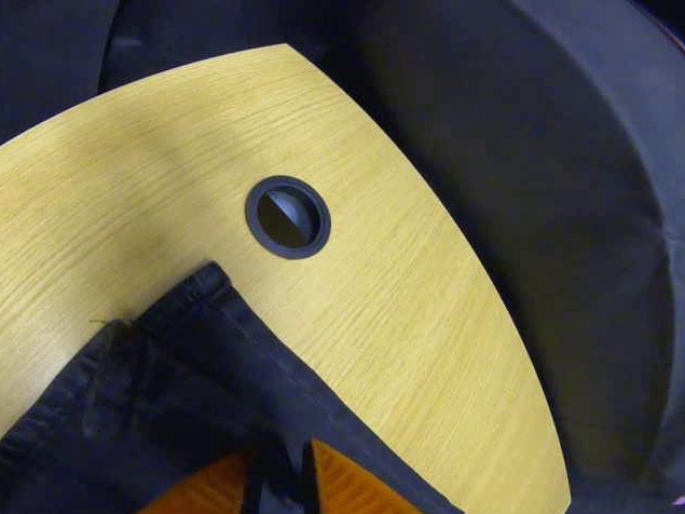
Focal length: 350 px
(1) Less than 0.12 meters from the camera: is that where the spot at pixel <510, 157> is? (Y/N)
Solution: N
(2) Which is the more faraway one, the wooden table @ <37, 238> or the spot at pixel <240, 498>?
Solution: wooden table @ <37, 238>
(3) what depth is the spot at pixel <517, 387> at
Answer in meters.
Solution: 0.336
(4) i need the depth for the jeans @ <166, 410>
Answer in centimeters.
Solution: 12.0
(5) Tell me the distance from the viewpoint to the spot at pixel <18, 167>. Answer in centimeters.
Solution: 11.3
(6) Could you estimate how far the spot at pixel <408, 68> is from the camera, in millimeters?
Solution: 247
